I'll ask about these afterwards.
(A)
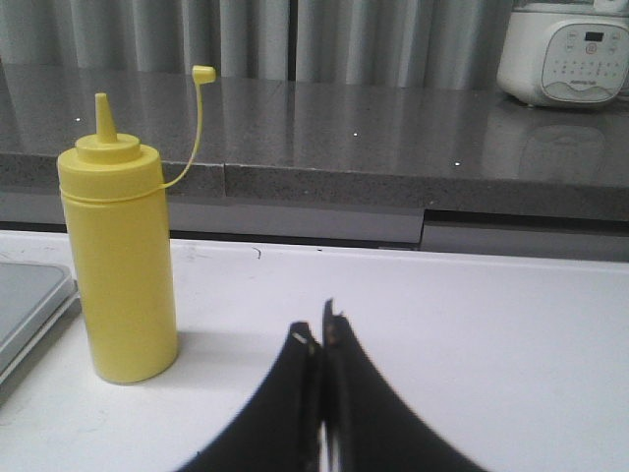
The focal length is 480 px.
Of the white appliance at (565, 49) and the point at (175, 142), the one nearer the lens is the point at (175, 142).
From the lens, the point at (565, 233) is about 55 centimeters away.
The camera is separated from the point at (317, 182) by 53 centimeters.
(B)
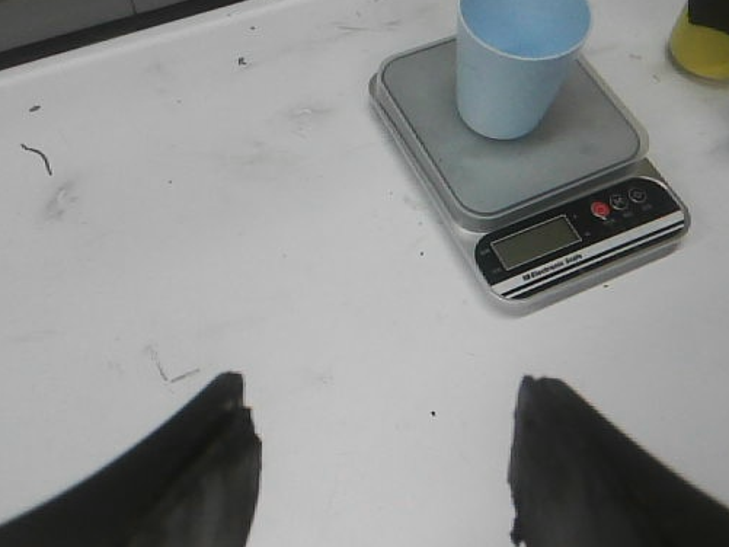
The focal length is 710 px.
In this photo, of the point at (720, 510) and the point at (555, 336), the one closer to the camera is the point at (720, 510).
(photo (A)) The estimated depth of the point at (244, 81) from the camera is 105 centimeters.
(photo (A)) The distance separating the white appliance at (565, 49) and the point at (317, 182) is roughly 59 centimeters.
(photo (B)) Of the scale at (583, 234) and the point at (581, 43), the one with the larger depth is the scale at (583, 234).
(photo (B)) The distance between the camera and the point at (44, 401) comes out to 41 centimeters.
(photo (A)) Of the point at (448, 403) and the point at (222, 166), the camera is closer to the point at (448, 403).
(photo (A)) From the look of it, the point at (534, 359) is 40 centimeters from the camera.
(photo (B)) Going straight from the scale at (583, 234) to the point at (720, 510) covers 38 centimeters.
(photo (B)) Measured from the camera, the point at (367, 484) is 38 centimeters away.
